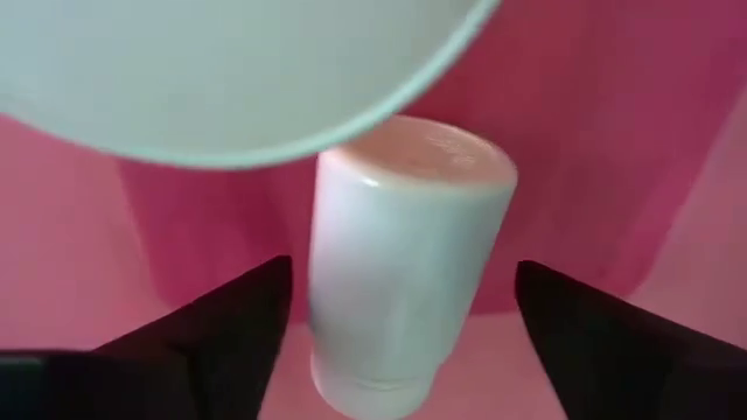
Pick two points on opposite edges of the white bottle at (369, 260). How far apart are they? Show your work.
Real size ≈ 4.2 cm
Opposite edges: (310, 238), (473, 299)
Apparent size = √((473 - 310)² + (299 - 238)²) = 174 px
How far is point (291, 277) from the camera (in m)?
0.111
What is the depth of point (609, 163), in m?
0.111
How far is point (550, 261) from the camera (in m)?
0.127
